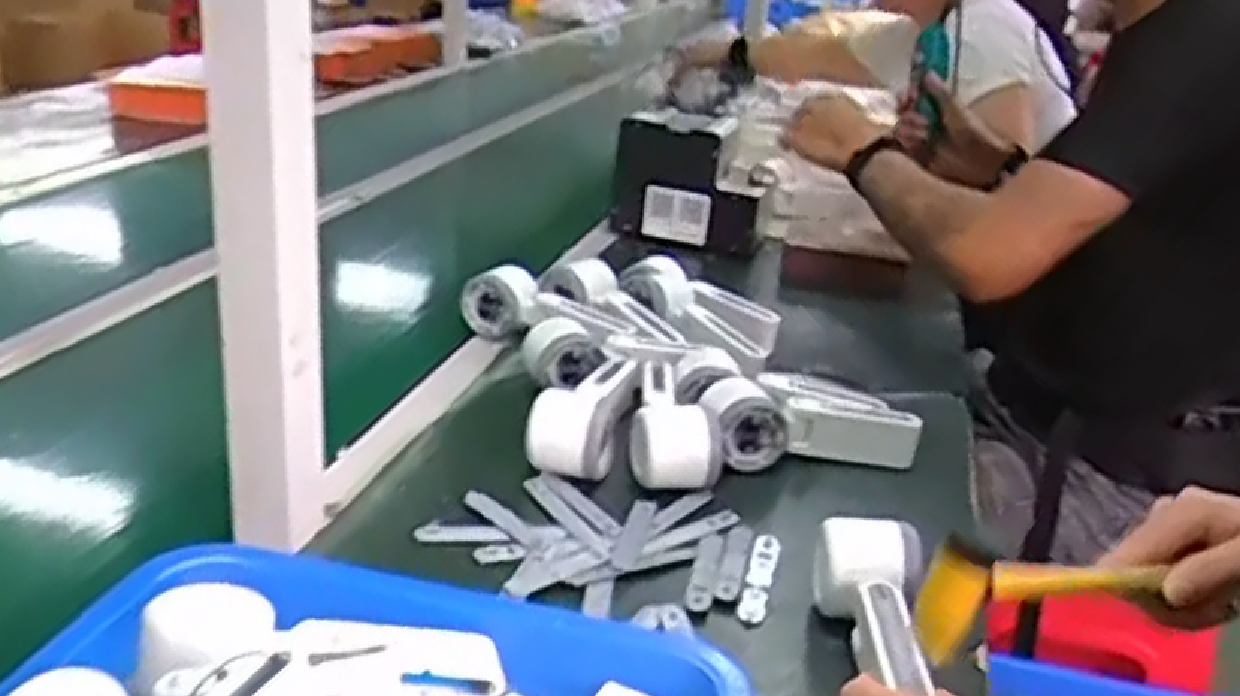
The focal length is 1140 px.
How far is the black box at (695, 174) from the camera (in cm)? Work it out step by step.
Edge pixels: (611, 197), (759, 197)
Real size ≈ 17.7 cm
Apparent size = 759 - 611 = 148 px
Depth = focal length · real size / apparent size = 1140 · 17.7 / 148 = 136.3 cm
